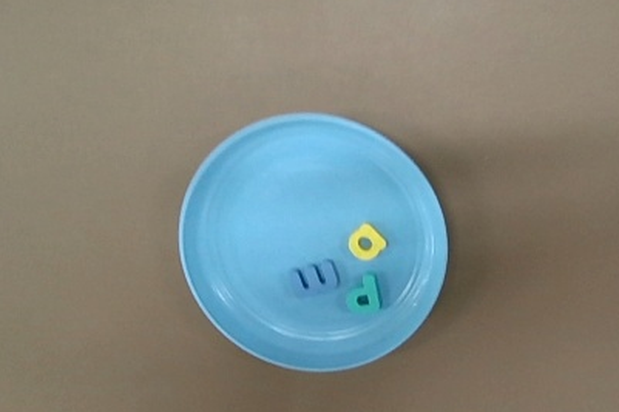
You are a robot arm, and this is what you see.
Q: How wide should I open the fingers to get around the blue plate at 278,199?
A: 0.197m
